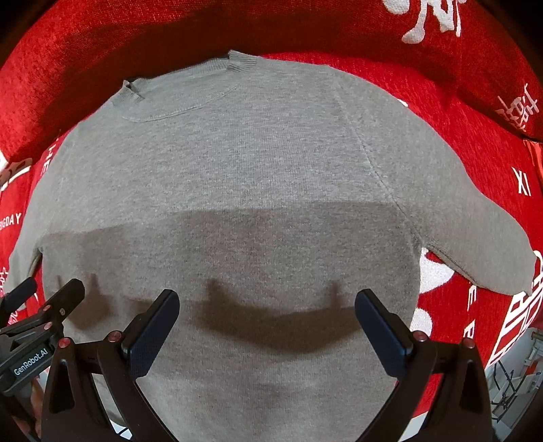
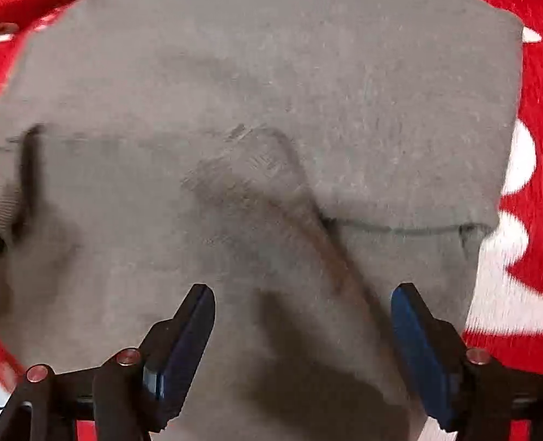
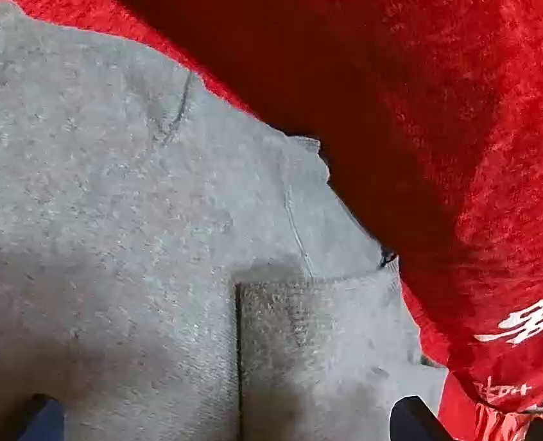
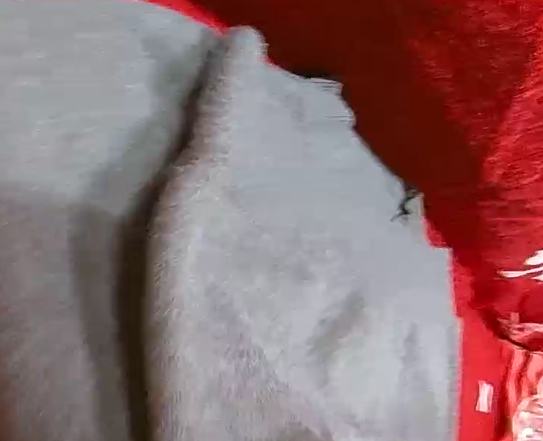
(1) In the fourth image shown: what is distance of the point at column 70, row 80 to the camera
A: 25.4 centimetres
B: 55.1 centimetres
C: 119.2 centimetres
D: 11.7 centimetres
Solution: D
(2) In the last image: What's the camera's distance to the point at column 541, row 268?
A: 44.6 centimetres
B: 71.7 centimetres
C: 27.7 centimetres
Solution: A
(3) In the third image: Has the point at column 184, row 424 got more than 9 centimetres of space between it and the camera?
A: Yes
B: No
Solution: A
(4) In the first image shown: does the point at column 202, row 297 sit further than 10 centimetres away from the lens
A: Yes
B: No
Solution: A
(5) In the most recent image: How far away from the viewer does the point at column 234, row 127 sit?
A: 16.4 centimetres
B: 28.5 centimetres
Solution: A
